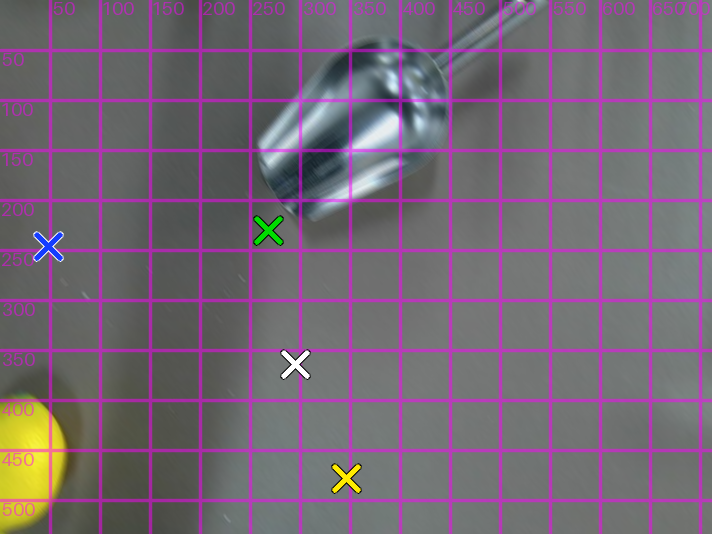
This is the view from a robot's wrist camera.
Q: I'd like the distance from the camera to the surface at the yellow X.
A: 39.1 cm.
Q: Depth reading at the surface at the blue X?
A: About 39.0 cm from the camera.
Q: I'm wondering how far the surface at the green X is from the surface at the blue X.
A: It comes to 16.7 cm.
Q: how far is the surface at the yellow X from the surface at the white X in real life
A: They're about 9.5 cm apart.
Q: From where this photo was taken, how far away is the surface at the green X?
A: Roughly 39.6 cm.
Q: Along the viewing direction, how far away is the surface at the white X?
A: Estimated at 39.3 cm.
